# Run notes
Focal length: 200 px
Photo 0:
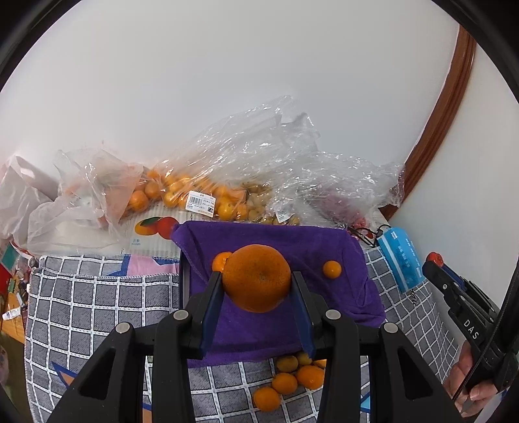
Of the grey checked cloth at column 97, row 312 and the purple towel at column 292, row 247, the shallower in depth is the grey checked cloth.
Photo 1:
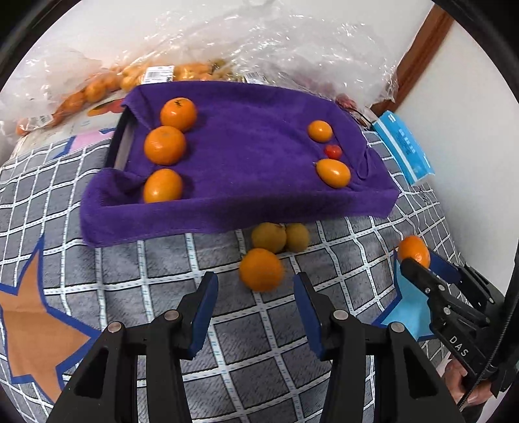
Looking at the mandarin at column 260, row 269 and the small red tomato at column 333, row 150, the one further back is the small red tomato.
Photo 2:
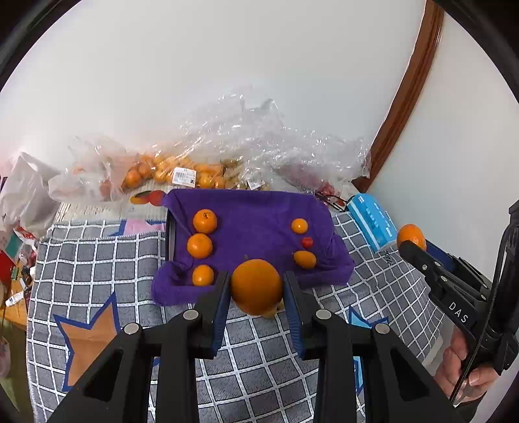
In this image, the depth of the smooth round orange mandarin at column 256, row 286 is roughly 102 millimetres.
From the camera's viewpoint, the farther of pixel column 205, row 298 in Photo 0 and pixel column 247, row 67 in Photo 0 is pixel column 247, row 67 in Photo 0.
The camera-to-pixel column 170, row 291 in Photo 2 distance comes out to 237 millimetres.
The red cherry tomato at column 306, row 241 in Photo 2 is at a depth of 378 millimetres.
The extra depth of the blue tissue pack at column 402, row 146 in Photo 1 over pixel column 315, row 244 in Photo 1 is 99 millimetres.
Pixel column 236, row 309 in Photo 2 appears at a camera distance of 277 millimetres.
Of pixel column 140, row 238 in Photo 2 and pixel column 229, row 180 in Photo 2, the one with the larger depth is pixel column 229, row 180 in Photo 2.
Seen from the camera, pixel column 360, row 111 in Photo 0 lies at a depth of 370 millimetres.
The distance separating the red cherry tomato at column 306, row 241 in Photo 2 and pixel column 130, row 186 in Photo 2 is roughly 391 millimetres.
